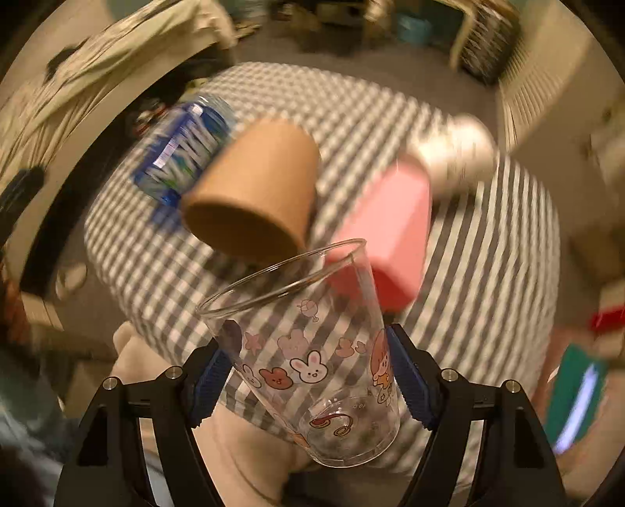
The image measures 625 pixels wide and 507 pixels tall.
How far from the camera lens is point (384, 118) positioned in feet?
0.826

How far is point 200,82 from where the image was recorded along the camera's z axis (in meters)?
1.007

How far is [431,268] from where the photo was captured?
195mm

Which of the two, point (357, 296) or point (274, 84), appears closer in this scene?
point (357, 296)

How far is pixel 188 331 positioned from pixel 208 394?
0.133 metres

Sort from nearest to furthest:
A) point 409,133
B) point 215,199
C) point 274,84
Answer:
point 215,199, point 409,133, point 274,84

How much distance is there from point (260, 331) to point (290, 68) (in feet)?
1.341

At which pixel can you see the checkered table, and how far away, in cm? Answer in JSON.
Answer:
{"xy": [488, 273], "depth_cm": 19.1}

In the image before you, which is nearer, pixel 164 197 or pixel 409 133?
pixel 164 197

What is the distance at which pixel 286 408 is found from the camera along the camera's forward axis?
8.4cm

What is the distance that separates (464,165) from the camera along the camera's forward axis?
17.3 cm

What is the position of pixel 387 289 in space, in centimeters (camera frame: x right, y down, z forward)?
(4.7, 1.7, 14.7)

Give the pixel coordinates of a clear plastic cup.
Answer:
[313,359]

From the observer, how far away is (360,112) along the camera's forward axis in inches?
10.04

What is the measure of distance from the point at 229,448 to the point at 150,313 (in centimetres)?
14.5

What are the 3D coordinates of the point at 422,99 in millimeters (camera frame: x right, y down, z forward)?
(606, -899, 1001)

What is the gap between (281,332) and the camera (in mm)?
72

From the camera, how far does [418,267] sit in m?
0.149

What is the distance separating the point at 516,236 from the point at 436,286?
0.137 metres
